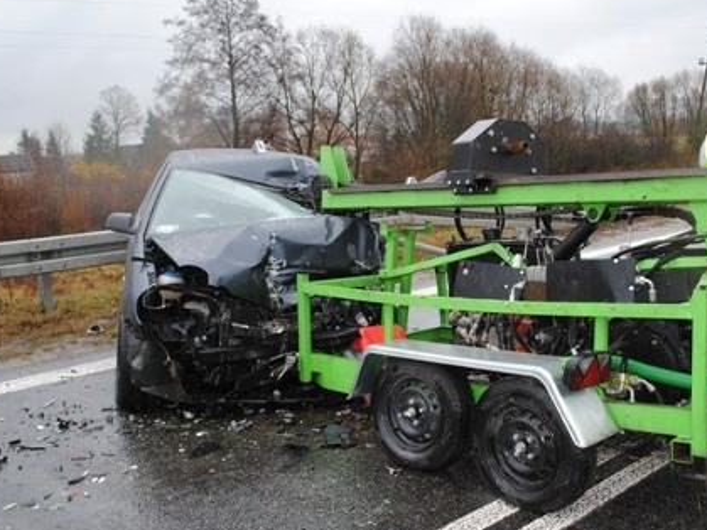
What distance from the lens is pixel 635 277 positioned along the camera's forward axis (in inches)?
152

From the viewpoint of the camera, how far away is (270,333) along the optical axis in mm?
5302

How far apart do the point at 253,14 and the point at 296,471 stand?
4527 centimetres

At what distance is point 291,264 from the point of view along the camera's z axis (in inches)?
214

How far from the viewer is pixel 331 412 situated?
5.57m

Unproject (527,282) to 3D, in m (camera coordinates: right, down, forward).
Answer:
(0.93, 0.09, 4.29)

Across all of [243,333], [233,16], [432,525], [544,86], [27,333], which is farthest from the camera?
[233,16]

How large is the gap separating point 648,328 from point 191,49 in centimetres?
4565

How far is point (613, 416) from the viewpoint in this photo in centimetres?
379

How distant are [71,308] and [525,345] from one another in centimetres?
658

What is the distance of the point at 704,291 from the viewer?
136 inches

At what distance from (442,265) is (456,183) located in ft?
2.73

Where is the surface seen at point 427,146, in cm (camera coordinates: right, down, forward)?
(333, -531, 3604)

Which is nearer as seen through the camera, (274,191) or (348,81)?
(274,191)

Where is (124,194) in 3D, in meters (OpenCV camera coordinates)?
(-6.06, -1.85, 21.92)

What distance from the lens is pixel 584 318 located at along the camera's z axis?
417 centimetres

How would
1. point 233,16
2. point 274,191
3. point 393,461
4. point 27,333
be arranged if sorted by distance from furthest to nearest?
point 233,16 → point 27,333 → point 274,191 → point 393,461

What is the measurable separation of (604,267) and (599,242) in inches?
404

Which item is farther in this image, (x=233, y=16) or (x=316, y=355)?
(x=233, y=16)

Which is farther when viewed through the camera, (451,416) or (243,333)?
(243,333)

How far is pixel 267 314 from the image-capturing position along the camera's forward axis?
18.0 feet

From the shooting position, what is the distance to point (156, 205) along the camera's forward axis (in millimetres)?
6217

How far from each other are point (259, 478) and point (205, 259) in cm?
150
